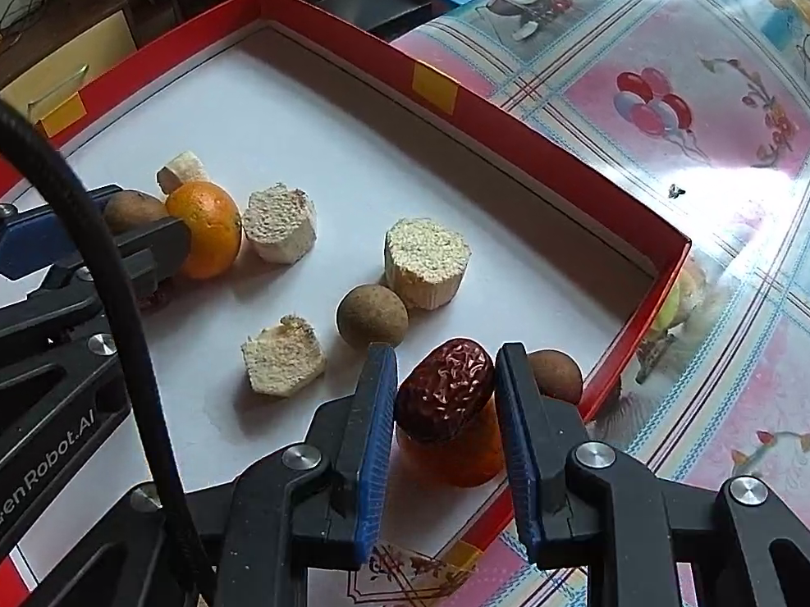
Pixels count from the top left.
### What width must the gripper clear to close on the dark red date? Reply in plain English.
It measures about 0.018m.

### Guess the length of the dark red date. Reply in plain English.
around 0.027m

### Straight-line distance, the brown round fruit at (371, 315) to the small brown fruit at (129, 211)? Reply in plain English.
I'd say 0.085m.

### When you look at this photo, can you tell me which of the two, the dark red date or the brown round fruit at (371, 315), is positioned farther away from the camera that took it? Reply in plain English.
The brown round fruit is the farther one.

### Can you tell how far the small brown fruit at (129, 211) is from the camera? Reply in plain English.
Depth: 0.139m.

